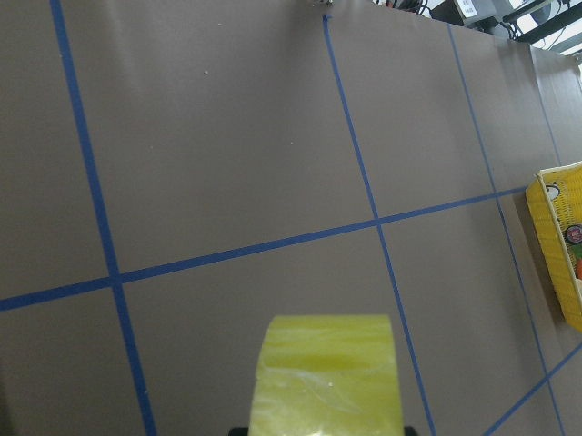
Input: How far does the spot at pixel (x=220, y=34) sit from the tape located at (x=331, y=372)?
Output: Somewhere around 51.7 centimetres.
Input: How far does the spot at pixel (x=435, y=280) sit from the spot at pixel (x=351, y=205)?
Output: Somewhere around 21.6 centimetres.
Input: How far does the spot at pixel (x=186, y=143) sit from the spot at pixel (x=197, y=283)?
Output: Somewhere around 16.5 centimetres.
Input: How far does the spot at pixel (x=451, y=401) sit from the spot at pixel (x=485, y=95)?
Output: Somewhere around 67.1 centimetres.
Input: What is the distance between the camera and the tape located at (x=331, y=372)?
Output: Estimated at 14.7 centimetres.
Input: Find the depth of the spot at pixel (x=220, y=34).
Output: The spot at pixel (x=220, y=34) sits about 55.6 centimetres away.
